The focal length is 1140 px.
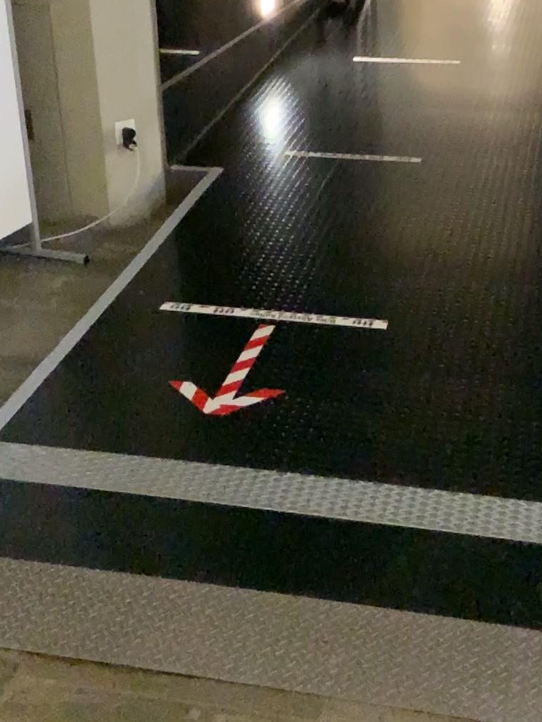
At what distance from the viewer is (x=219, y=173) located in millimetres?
4748

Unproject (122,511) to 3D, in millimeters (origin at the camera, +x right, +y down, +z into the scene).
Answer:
(-344, 349, 2717)

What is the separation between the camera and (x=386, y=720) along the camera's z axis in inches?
83.3

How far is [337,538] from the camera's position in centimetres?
259

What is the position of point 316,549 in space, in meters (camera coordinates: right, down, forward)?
(0.10, 0.42, 2.56)

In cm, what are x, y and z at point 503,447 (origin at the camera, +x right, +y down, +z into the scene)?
(58, 22, 285)

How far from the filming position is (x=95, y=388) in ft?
10.6

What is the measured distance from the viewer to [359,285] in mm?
3753

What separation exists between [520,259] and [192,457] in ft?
5.22

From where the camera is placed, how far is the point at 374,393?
10.2ft

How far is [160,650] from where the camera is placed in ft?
7.57

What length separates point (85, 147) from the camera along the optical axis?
4.41 m

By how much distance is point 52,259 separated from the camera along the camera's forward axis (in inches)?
167
